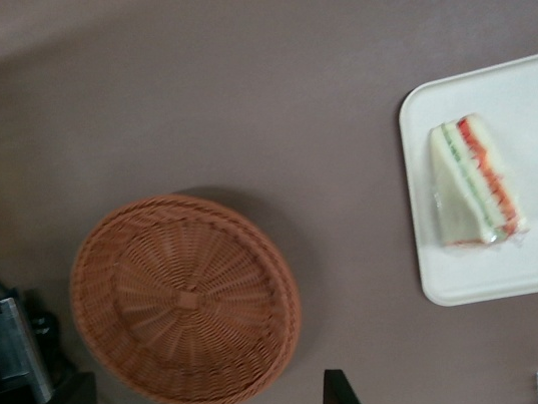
<question>For a narrow frame that holds only half the photo, right or left, which half should go in so the tray at (526, 97) is included?
Options: left | right</question>
<answer>right</answer>
<question>Which side, right or left, should the arm veer to deliberately nudge the tray at (526, 97)?
Options: left | right</question>
<answer>right</answer>
